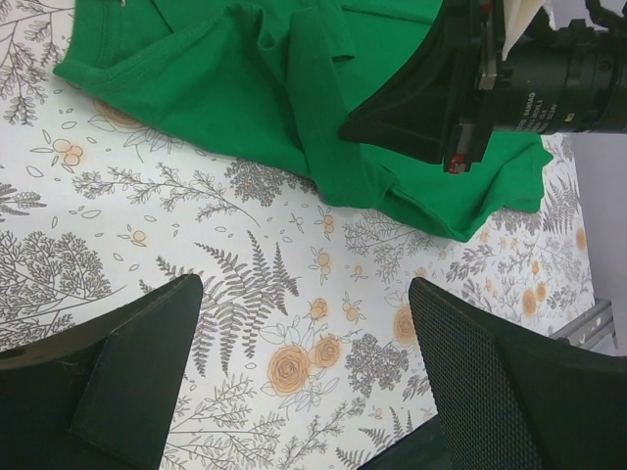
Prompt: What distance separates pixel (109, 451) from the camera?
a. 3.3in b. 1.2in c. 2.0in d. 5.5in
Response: a

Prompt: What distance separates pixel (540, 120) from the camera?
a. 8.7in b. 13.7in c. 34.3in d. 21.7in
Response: a

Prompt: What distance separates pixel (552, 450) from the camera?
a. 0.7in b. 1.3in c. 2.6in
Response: c

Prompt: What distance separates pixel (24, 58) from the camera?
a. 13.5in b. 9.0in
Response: b

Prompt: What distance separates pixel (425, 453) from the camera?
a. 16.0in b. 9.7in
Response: a

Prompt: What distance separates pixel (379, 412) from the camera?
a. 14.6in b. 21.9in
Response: a

